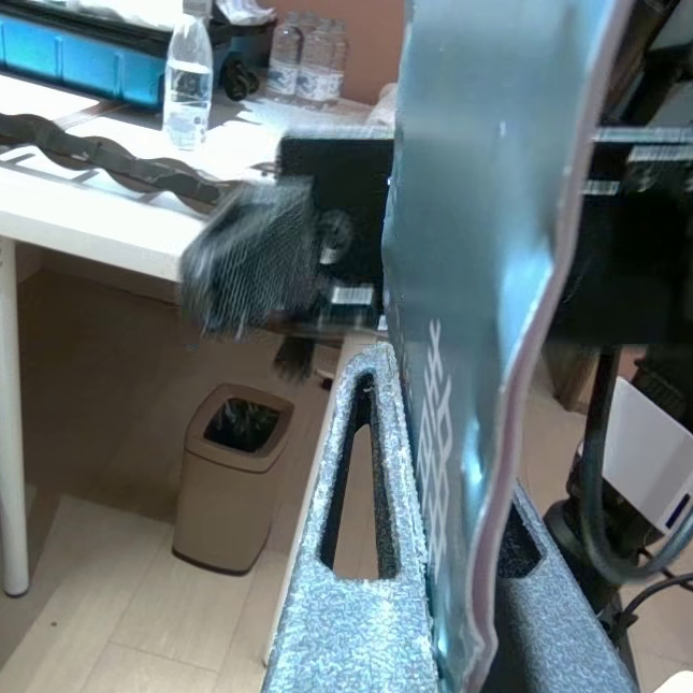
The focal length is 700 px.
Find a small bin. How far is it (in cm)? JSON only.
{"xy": [234, 472], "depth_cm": 119.9}
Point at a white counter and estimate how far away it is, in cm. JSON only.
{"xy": [78, 216], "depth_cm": 79.4}
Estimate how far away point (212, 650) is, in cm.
120.6
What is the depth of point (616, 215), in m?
0.169
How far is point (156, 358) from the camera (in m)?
1.869
